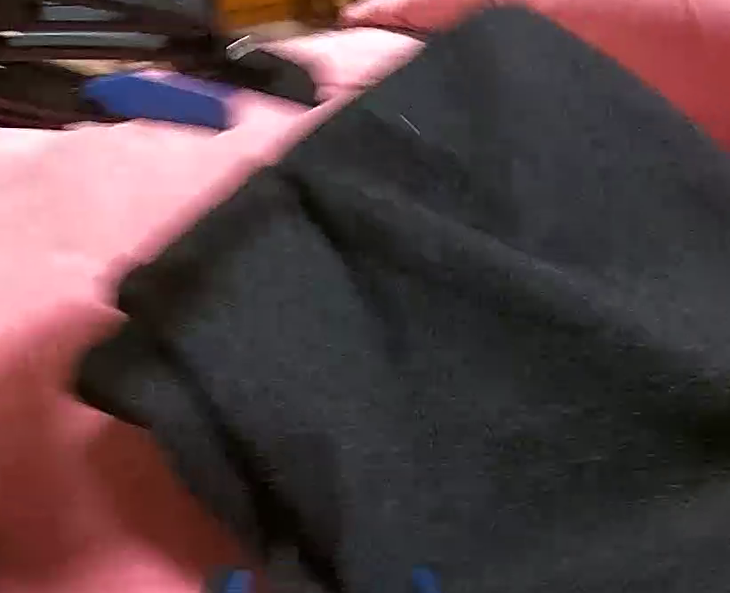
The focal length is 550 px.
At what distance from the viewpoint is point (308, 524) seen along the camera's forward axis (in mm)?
111

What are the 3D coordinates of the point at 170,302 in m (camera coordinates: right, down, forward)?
(-0.050, 0.000, 0.136)

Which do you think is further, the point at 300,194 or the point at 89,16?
the point at 300,194

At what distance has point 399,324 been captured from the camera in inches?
5.62

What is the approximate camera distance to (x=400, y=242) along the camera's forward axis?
0.149 m

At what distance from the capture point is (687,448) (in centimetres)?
12.3

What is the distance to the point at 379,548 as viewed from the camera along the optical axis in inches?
4.28

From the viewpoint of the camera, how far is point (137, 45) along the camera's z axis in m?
0.125

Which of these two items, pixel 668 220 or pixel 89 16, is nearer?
pixel 89 16

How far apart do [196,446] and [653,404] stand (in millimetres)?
115

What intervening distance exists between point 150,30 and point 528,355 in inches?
5.05

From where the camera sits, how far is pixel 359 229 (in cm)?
15.2

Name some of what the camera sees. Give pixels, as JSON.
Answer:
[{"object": "pink bedsheet", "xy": [4, 308]}]

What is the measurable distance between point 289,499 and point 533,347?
0.071 metres

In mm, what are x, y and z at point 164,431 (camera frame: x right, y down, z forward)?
(-48, 31, 122)

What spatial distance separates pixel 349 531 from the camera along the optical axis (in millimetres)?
109
